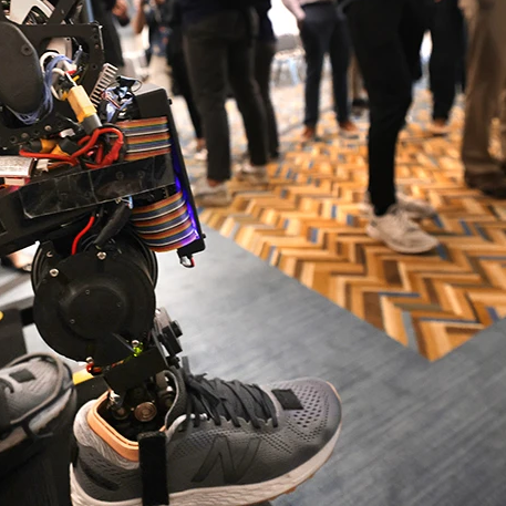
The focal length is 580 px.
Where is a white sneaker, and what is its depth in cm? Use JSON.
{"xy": [400, 233], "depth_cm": 141.0}
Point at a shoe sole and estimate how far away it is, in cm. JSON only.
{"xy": [226, 491], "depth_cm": 64.7}
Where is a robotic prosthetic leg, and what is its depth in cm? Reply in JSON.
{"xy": [66, 167], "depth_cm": 53.2}
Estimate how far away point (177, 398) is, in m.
0.629
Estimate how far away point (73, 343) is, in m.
0.558
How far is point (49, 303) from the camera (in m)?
0.552
